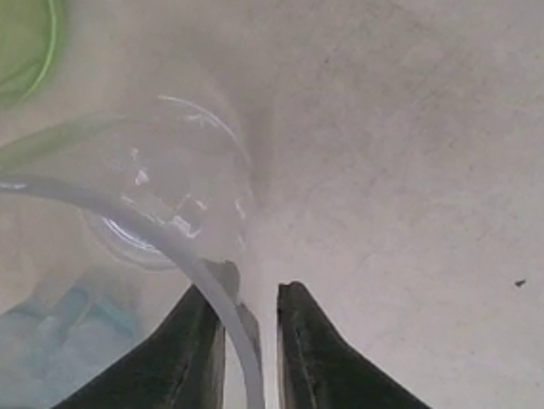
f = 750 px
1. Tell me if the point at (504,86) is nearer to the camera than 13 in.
Yep.
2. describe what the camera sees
Dark gripper fingers point in from the bottom edge at a clear, transparent cup-like object on a pale surface, with a green translucent item in the top left corner and a pale blue one at the lower left.
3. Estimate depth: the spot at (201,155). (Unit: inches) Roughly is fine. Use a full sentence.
The z-distance from the camera to the spot at (201,155) is 10 in.
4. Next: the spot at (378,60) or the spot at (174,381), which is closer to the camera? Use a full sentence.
The nearer to the camera, of the spot at (378,60) and the spot at (174,381), is the spot at (174,381).
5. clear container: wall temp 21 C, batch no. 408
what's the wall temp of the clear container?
The clear container's wall temp is 21 C.
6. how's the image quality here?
It's soft and a bit blurry, with low detail overall.
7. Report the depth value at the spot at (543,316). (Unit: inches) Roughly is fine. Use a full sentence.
From where the picture was taken, the spot at (543,316) is about 9 in away.
